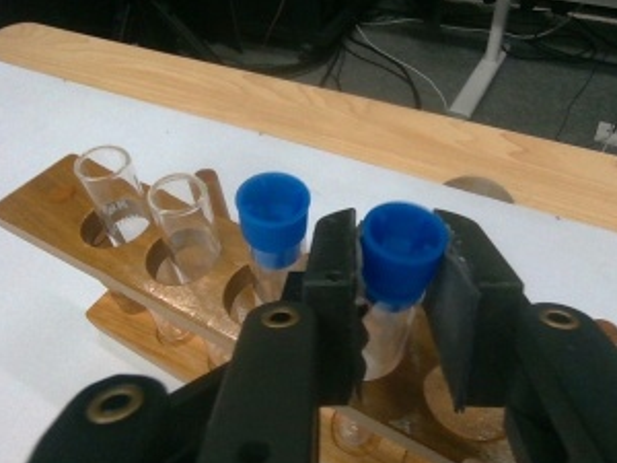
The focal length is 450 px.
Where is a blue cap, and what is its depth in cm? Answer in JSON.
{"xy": [406, 235], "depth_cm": 8.3}
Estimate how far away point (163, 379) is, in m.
0.200
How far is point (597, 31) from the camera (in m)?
1.705
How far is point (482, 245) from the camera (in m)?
0.084
